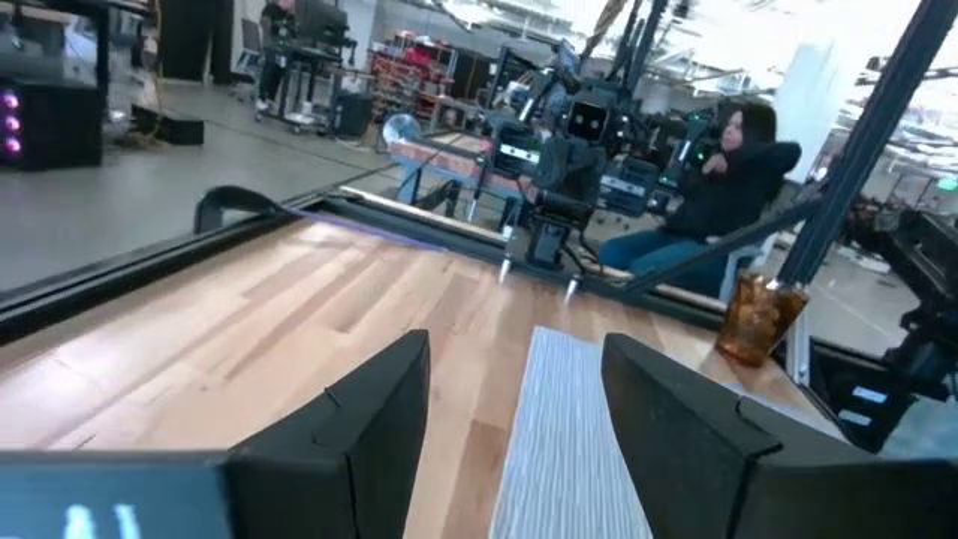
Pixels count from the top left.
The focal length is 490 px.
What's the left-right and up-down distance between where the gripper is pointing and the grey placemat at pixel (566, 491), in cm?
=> Right: 5.2 centimetres, down: 22.2 centimetres
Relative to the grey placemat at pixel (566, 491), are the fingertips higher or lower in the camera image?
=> Higher
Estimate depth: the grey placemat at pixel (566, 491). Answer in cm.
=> 36.2 centimetres
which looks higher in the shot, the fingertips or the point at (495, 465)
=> The fingertips
